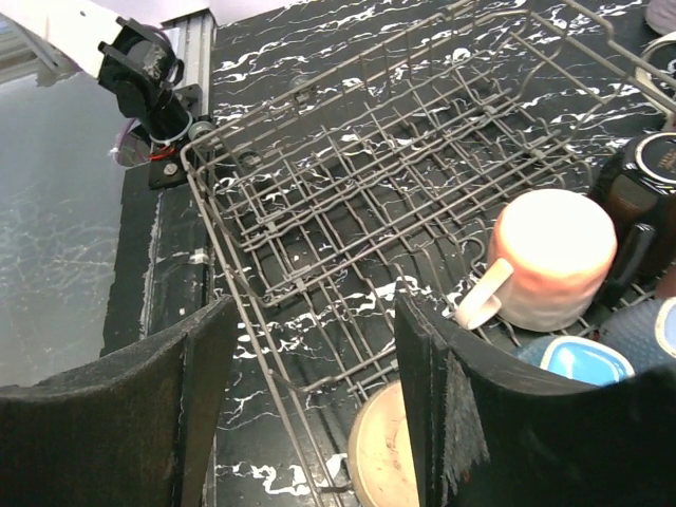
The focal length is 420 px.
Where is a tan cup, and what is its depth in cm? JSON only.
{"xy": [552, 247], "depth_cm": 28.9}
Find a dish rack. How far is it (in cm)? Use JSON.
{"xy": [360, 189], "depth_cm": 46.1}
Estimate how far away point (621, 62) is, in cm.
49.0
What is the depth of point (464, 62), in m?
0.539
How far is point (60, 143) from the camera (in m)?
0.662
